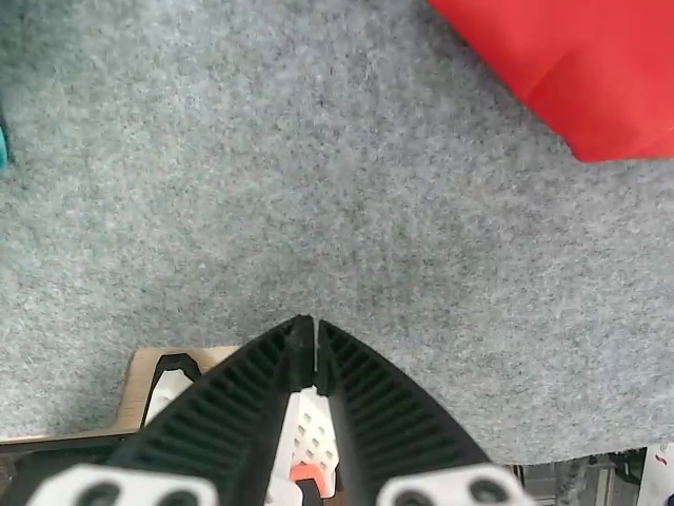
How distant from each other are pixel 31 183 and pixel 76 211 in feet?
0.067

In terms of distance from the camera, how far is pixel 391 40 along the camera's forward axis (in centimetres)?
17.0

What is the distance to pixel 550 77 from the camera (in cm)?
14.7

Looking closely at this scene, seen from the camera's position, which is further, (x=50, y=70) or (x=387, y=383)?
(x=50, y=70)

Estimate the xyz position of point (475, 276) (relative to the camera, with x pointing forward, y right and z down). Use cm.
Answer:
(21.0, 5.6, 1.0)

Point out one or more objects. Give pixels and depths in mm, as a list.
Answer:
- folded red cloth (569, 62): 142 mm

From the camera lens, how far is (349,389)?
105 millimetres

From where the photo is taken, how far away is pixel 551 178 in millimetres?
191

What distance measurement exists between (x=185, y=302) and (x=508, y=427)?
6.84 inches

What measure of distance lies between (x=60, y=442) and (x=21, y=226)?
13.6 centimetres

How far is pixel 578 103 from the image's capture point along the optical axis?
148mm

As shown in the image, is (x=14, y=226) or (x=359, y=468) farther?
(x=14, y=226)

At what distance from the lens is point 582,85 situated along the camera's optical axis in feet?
0.470

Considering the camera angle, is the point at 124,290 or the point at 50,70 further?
the point at 124,290

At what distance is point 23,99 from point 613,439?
316 mm

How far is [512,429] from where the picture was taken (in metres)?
0.248

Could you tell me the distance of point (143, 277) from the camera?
0.707 feet

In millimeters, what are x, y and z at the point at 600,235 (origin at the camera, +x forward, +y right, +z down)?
(201, 107, -8)
